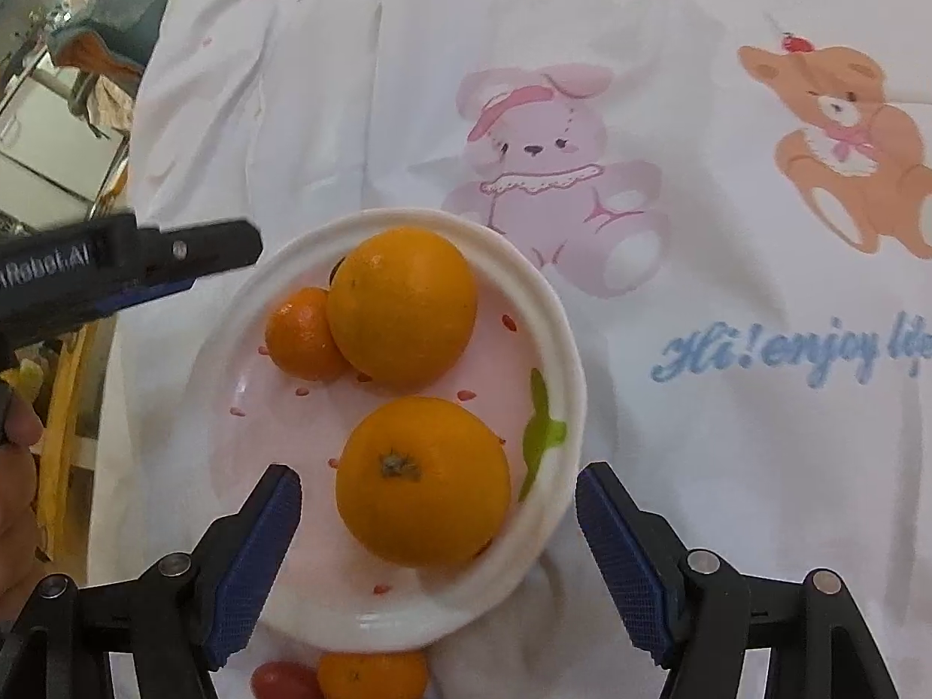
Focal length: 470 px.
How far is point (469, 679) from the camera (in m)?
0.154
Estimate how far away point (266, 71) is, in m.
0.331
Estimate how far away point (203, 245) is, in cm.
13.6
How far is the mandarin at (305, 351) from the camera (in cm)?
21.7
